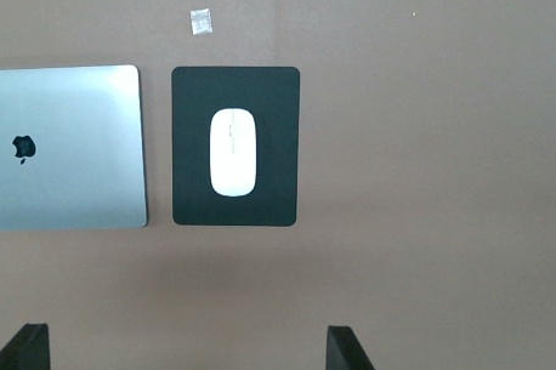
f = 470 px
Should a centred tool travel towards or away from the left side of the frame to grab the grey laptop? towards
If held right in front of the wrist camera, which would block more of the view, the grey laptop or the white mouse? the grey laptop
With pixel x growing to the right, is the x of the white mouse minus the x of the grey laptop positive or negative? positive
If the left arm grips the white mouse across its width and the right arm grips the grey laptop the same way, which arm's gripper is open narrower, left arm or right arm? left arm
